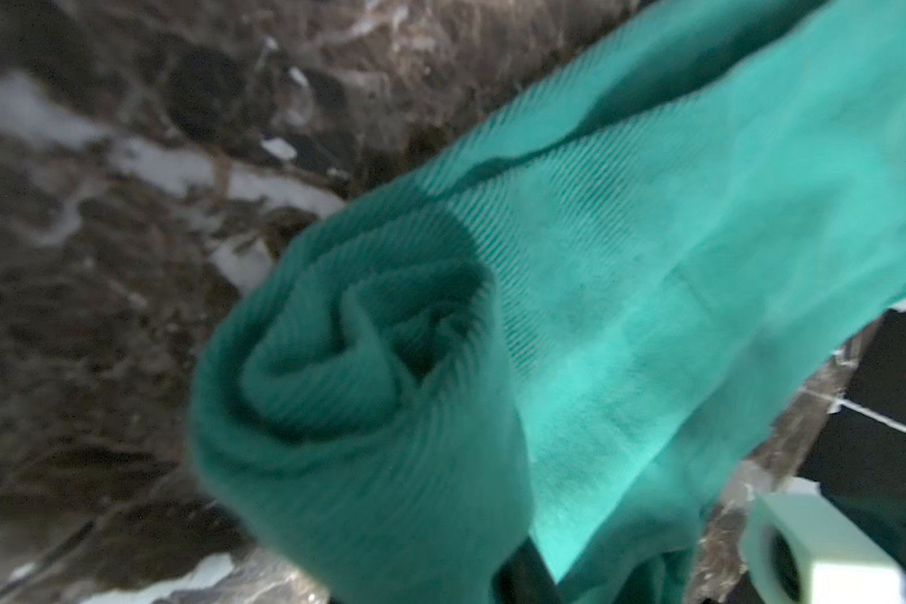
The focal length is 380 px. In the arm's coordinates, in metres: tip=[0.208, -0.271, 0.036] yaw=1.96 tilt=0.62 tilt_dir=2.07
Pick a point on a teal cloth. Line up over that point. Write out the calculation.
Teal cloth: pixel (524, 347)
Spot straight below the gripper: (413, 488)
Offset right in the image ≈ 0.026 m
Offset up in the image ≈ 0.041 m
Image right, in the arm's axes = (cos(yaw), sin(yaw)) = (cos(1.96), sin(1.96)) = (-0.379, 0.925)
Image up, in the arm's axes = (-sin(yaw), cos(yaw)) = (-0.925, -0.379)
Move = offset right × image right + offset up × image up = 0.026 × (-0.379, 0.925) + 0.041 × (-0.925, -0.379) = (-0.048, 0.009) m
Goal = tip + move = (0.208, -0.271) + (-0.048, 0.009) = (0.160, -0.262) m
Distance to move = √((-0.048)² + 0.009²) = 0.049 m
Lined up before the move (within 0.02 m)? 0.049 ≥ 0.02, so no
